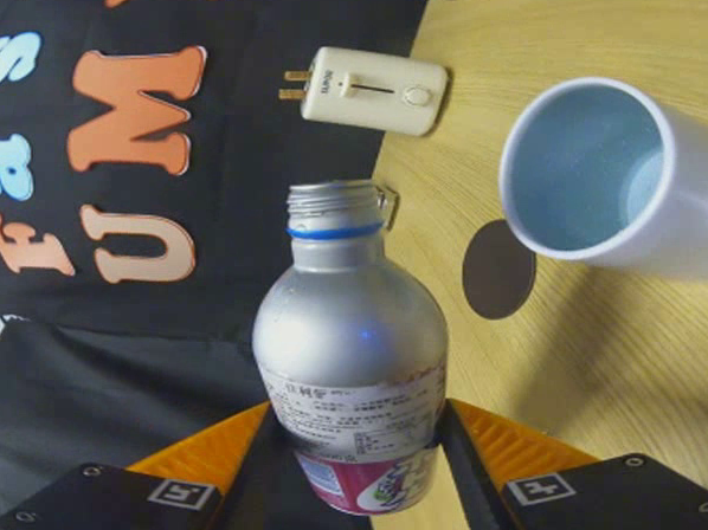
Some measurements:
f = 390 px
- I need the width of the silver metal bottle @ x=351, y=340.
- About 0.057 meters, judging by the image.
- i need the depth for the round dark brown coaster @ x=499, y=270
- I'd say 0.307 meters.
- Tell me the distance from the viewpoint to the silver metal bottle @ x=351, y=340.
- Estimated at 0.098 meters.
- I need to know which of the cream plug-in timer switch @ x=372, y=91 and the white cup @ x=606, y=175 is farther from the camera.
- The cream plug-in timer switch is deeper.
